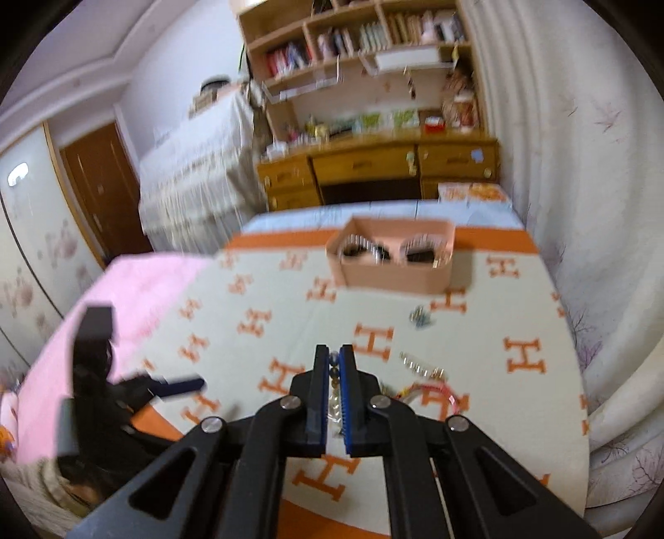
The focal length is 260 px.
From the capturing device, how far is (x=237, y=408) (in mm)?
245

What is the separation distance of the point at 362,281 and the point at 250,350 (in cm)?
17.5

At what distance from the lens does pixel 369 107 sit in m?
1.252

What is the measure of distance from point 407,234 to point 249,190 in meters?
1.210

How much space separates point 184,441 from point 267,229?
590 mm

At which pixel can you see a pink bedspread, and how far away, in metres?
[137, 285], 0.930 metres

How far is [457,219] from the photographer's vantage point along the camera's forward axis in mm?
431

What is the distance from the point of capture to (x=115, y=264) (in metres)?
1.377

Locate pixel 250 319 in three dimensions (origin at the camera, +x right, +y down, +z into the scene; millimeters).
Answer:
(-121, 50, 356)

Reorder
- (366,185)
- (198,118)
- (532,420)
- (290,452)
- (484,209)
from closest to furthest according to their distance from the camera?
(290,452), (532,420), (484,209), (366,185), (198,118)

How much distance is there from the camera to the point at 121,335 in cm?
67.1

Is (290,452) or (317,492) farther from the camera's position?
(317,492)

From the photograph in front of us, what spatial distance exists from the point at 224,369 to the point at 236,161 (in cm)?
130.3

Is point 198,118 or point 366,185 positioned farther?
point 198,118

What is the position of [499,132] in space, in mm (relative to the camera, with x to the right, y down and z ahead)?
(664, -611, 716)

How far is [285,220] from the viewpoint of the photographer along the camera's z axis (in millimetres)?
620

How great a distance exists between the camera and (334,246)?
37.8 centimetres

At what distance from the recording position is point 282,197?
129.6 centimetres

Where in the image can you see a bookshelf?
(353, 37)
